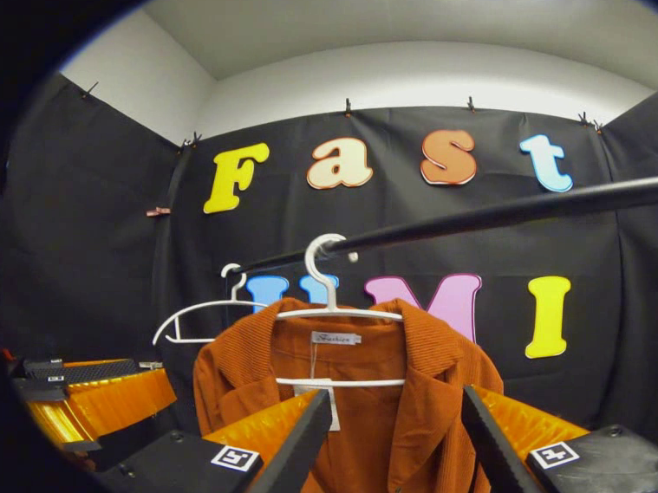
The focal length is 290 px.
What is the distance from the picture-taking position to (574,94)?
107.7cm

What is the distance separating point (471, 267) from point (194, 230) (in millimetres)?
1010

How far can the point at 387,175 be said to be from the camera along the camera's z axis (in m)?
0.896

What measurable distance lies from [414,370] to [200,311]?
91.7 centimetres

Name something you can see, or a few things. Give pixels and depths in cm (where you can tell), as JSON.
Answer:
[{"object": "empty white hanger", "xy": [201, 318]}, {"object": "rust-orange corduroy jacket", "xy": [392, 457], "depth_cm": 23.8}, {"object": "black rail", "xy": [530, 205], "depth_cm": 13.9}]

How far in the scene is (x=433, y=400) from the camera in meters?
0.236

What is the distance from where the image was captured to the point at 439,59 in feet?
4.636

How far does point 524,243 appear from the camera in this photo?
2.330 feet

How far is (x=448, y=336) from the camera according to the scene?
27.1cm

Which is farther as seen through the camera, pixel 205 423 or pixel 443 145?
pixel 443 145

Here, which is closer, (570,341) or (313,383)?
(313,383)

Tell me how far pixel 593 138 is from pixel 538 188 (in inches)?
22.33

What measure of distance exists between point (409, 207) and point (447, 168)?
21.8 cm

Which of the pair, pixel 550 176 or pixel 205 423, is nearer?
pixel 205 423

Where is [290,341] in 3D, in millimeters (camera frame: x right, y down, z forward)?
(-50, 126, 311)

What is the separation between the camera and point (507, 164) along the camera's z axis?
0.794 meters

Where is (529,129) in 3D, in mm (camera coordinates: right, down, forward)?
(769, -575, 817)

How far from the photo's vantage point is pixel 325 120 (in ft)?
3.388
